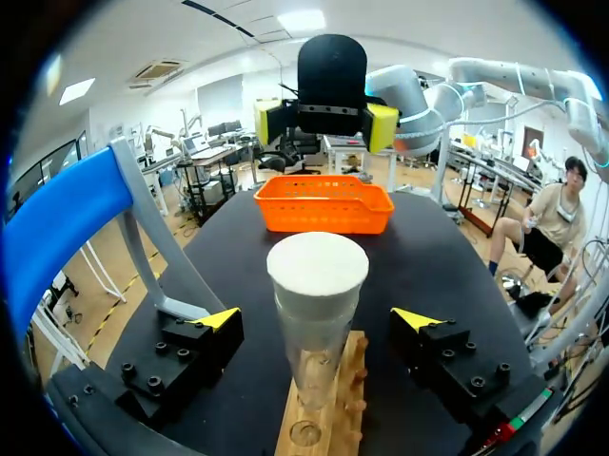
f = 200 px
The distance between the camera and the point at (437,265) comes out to 1 foot.
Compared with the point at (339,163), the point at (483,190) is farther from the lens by 3 feet.
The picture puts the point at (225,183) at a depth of 8 feet.
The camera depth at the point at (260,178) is 10 feet.
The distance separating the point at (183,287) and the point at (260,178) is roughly 10 feet.
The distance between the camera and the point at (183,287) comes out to 1 foot.
